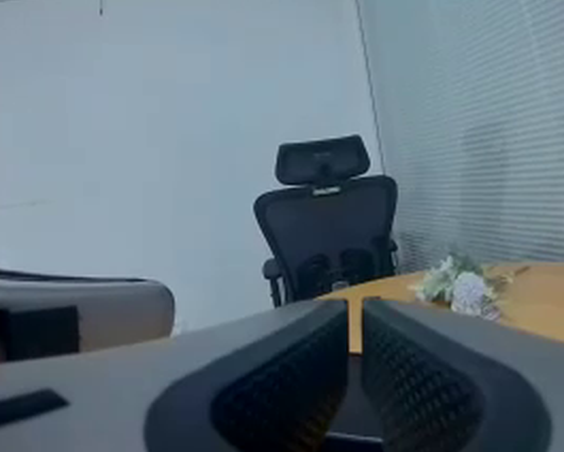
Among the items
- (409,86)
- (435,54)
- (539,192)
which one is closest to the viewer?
(539,192)

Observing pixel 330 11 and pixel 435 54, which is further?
pixel 330 11

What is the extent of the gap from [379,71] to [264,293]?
127.0 centimetres

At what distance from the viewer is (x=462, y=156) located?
1.002m

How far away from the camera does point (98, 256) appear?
157.8cm

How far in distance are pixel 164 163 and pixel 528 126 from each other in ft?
5.043

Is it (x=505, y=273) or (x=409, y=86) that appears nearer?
(x=505, y=273)

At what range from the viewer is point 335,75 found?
163.0 centimetres

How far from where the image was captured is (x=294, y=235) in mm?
1199

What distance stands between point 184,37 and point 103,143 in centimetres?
67.3

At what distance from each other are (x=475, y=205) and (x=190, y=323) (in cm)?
144.3

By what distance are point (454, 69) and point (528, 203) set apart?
536 millimetres

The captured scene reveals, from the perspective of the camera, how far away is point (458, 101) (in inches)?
37.29

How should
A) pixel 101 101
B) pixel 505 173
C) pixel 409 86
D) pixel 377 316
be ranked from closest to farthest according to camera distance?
pixel 377 316, pixel 505 173, pixel 409 86, pixel 101 101

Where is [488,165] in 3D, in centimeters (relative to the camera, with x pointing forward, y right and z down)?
(89.7, 66.8, -17.4)

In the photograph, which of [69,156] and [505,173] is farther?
[69,156]

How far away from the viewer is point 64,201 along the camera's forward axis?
4.962ft

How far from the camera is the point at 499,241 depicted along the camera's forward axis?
0.934 metres

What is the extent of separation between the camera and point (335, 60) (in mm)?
1620

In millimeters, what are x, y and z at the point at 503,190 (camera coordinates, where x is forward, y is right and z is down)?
(868, 695, -83)

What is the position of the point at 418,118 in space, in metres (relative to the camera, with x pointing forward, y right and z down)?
(1.185, 0.555, -0.431)

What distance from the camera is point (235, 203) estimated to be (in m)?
1.644

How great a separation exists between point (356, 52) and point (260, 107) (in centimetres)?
59.1
